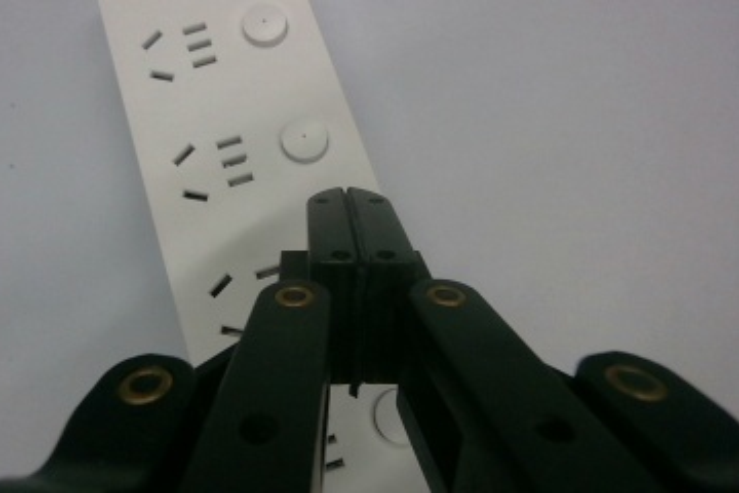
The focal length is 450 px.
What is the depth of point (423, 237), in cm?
16.5
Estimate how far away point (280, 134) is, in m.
0.141
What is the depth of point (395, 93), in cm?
17.8
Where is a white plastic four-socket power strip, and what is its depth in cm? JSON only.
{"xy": [245, 136], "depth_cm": 14.1}
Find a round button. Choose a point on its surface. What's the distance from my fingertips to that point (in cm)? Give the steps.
Where the fingertips would meet: pixel (333, 227), depth ≈ 10.8 cm
Round button: pixel (263, 23), depth ≈ 14.9 cm
Forward = object depth − fingertip depth = 14.9 − 10.8 = 4.1 cm
Right of the fingertips ≈ -2.2 cm
Down from the fingertips ≈ -7.0 cm
Total distance = √(forward² + right² + down²) = √(4.1² + (-2.2)² + (-7.0)²) = 8.4 cm
